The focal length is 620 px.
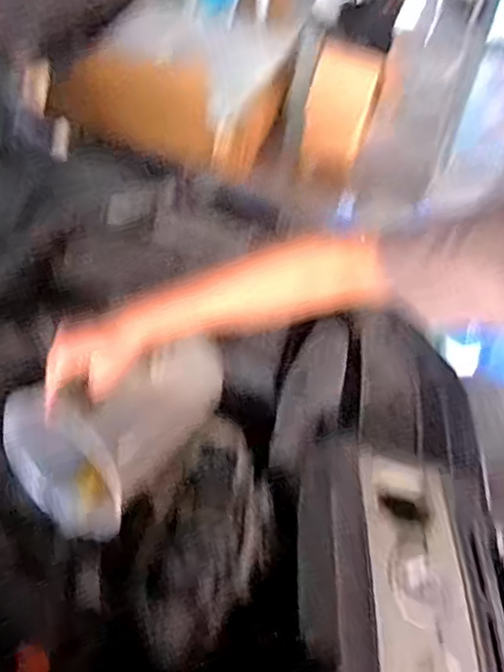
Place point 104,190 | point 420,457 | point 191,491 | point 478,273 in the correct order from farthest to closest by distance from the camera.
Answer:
point 104,190
point 420,457
point 191,491
point 478,273

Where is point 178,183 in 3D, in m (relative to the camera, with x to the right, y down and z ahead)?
(-0.176, -0.363, 1.479)

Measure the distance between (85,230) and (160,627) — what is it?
2.595 ft

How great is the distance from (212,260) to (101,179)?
0.999 ft

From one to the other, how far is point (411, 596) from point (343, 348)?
496mm

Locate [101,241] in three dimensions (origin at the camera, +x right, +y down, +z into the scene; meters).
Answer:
(-0.312, -0.195, 1.282)

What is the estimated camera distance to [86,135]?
1463mm

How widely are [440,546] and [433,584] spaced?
0.212 ft

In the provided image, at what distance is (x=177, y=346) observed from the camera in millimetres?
901

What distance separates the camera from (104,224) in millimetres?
1300

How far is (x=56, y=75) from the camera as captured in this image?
1377mm

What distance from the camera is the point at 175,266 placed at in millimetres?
1338

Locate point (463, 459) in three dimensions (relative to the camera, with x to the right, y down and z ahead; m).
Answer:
(0.372, 0.218, 1.096)

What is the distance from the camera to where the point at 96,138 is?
58.57 inches

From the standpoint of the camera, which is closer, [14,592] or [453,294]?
[453,294]

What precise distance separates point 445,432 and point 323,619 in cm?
47.5

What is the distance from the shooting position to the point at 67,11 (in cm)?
132.9

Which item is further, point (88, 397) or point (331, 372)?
point (331, 372)

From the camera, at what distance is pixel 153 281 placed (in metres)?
1.314

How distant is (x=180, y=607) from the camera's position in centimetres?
82.3

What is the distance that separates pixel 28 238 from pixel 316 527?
75.5 centimetres

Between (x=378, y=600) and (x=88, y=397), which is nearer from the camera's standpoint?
(x=88, y=397)

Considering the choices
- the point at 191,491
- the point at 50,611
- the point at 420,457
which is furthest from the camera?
the point at 420,457
